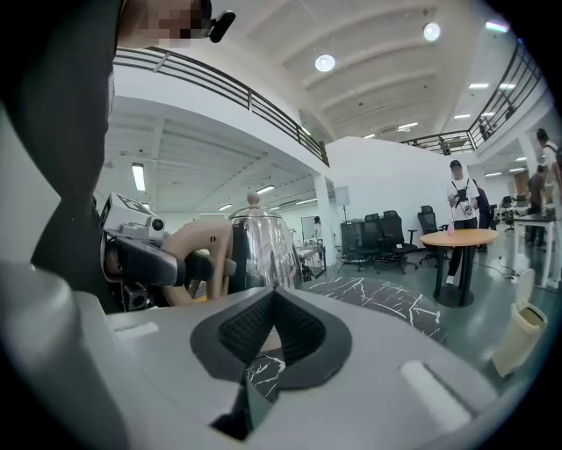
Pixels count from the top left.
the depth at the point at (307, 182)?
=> The depth is 451.6 cm.
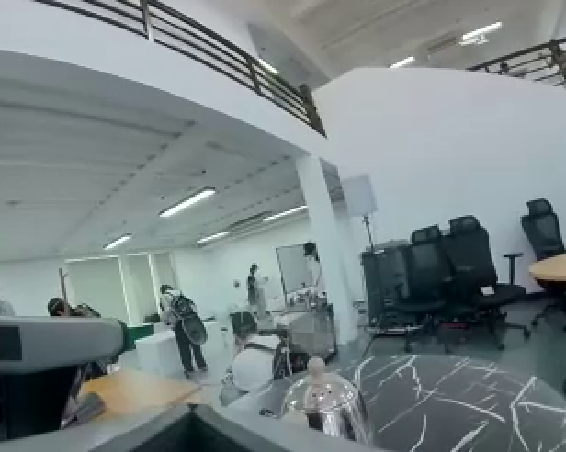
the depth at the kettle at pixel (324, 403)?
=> The depth is 32.1 cm.
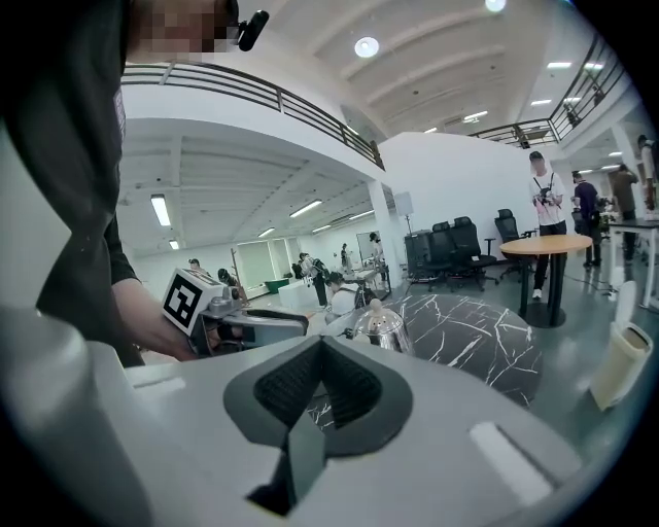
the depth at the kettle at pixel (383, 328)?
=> The depth is 28.0 cm.
